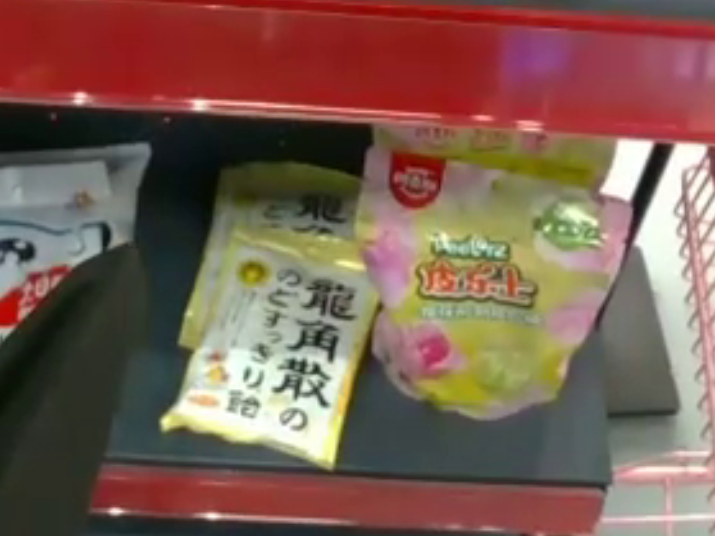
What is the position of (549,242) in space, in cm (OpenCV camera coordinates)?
(11.9, -1.5, 51.2)

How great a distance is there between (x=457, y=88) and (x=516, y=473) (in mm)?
340

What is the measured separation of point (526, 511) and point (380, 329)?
0.17 metres

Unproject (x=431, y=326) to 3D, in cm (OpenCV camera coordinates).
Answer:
(5.1, 4.1, 56.9)

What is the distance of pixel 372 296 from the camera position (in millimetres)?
662

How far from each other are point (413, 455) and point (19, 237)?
350 mm

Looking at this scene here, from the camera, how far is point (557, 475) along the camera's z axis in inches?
23.28

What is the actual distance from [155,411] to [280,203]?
0.666ft

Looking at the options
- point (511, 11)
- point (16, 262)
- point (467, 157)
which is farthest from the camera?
point (16, 262)

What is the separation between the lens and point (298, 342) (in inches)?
25.03

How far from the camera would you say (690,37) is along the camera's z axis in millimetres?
320

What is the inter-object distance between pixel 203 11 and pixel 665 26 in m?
0.18

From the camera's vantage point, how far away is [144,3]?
0.33 metres

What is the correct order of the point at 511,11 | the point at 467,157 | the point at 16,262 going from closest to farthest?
the point at 511,11, the point at 467,157, the point at 16,262

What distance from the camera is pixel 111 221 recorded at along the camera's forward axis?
0.69 meters

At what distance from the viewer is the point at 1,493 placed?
0.08m

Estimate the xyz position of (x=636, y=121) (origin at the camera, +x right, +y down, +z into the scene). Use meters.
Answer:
(0.117, -0.061, 0.347)

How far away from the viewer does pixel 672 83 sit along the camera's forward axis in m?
0.34

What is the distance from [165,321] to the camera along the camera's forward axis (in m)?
0.67

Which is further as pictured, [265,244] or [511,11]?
[265,244]

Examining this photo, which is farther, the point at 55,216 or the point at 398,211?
the point at 55,216

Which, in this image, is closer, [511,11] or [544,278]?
[511,11]

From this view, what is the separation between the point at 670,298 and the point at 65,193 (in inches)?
36.85
